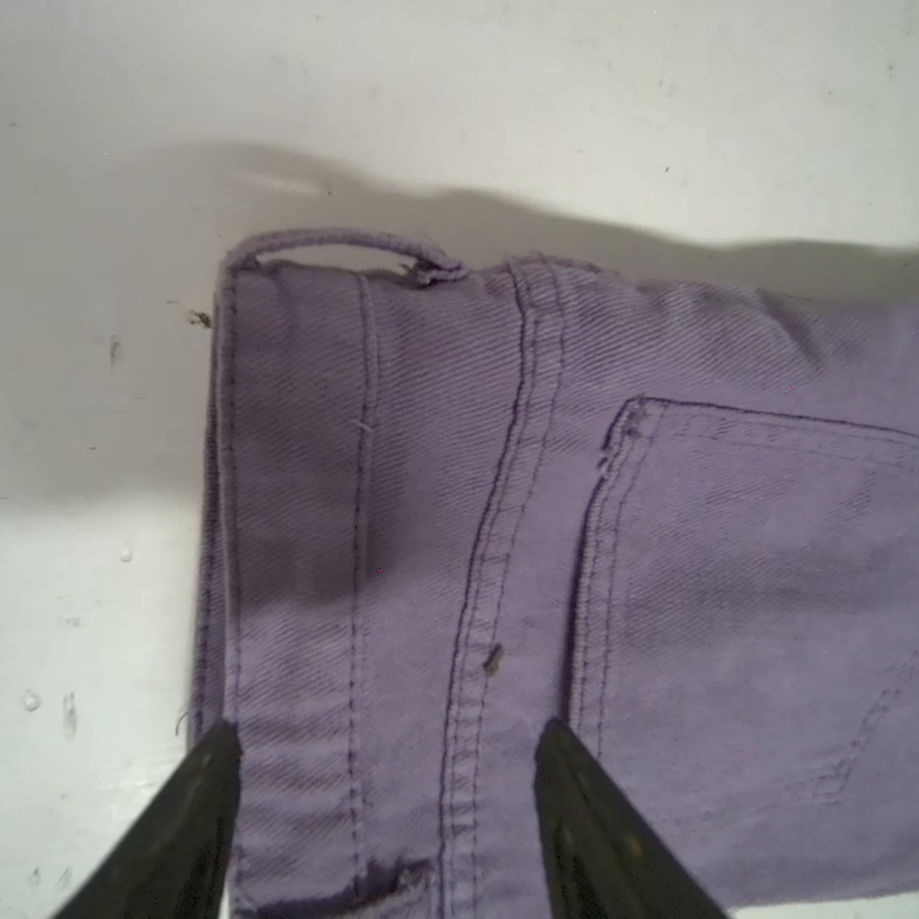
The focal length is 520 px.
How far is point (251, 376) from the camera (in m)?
0.11
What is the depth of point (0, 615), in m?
0.14
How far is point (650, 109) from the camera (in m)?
0.16
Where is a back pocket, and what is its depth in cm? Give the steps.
Position in the image: (757, 598)
Endpoints: (733, 809), (782, 416)
Size in pixels = sqrt((782 - 733)^2 + (809 - 416)^2) = 396 px
Physical size ≈ 11.3 cm
Distance from the camera = focal length * physical size / size in pixels = 520 * 11.3 / 396 = 14.8 cm
